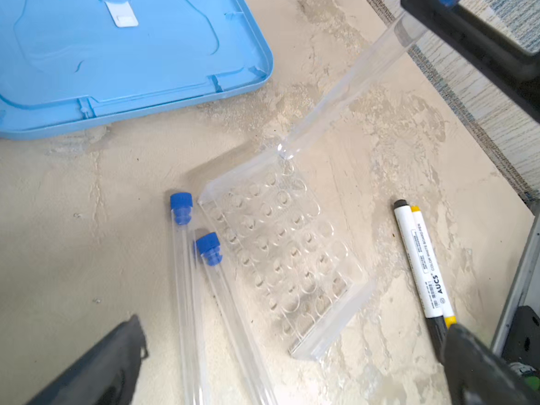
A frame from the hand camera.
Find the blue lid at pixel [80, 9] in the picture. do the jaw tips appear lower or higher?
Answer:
lower
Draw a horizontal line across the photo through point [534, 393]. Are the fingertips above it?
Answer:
yes
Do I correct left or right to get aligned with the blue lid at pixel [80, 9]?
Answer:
left
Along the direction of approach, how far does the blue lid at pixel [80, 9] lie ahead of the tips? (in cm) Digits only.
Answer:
22.8
